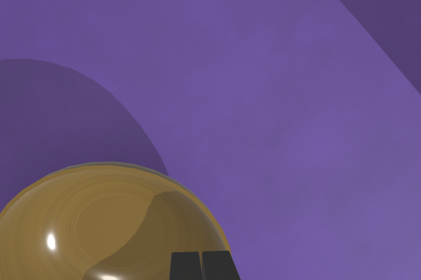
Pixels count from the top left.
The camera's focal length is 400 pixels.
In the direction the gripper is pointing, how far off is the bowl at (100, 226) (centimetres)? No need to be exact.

19 cm.

